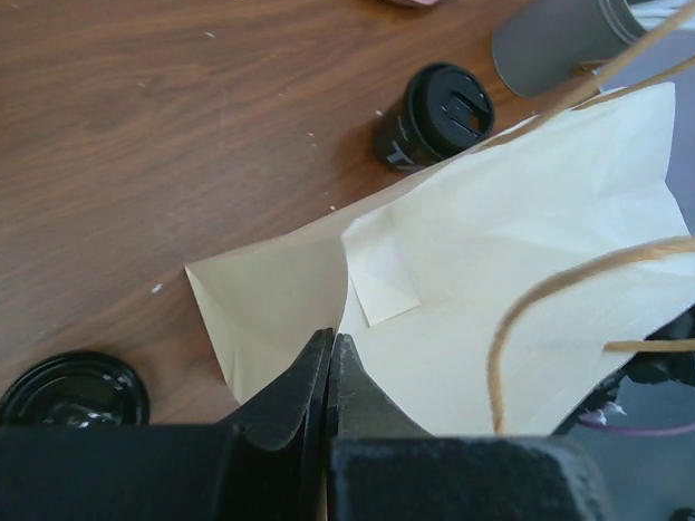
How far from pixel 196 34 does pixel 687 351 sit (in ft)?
1.78

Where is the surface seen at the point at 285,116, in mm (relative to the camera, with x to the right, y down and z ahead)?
(-59, -135, 411)

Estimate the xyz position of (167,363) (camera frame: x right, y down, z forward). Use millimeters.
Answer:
(-146, 83, 354)

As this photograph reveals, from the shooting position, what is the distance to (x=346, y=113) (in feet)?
1.44

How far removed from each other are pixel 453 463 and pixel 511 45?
578mm

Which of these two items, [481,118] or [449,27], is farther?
[449,27]

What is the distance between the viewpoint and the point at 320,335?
135 millimetres

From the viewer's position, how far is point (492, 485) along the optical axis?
0.03 metres

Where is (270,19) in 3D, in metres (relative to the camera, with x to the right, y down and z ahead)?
(-0.073, -0.228, 0.412)

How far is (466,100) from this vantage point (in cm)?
36.9

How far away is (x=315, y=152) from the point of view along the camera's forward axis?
0.42 meters

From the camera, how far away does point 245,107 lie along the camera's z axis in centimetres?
39.6

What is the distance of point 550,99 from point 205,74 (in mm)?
442

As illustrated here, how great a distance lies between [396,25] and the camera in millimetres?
473

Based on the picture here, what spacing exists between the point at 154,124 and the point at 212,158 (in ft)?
0.17

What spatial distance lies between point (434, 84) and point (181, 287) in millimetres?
267

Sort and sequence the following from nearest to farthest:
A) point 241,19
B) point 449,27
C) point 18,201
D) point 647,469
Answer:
point 18,201
point 241,19
point 449,27
point 647,469

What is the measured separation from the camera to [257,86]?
1.319ft

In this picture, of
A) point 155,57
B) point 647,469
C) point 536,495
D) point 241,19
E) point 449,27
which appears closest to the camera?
point 536,495

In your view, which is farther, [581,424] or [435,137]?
[581,424]

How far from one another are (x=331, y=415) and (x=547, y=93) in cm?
61.4

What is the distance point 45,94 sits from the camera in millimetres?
332

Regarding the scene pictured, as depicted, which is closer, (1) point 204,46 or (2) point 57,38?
(2) point 57,38
